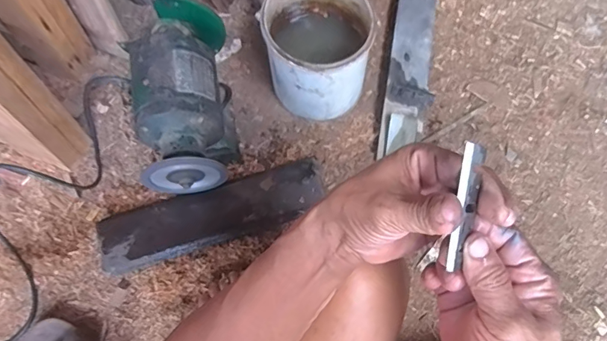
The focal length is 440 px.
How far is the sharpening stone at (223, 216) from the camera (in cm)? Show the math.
Edge pixels: (99, 251), (321, 184)
Actual size ~ 39.6 cm
Size in pixels = sqrt((321 - 99)**2 + (251 - 184)**2) = 232 px
Depth = focal length * actual size / size in pixels = 440 * 39.6 / 232 = 75.1 cm
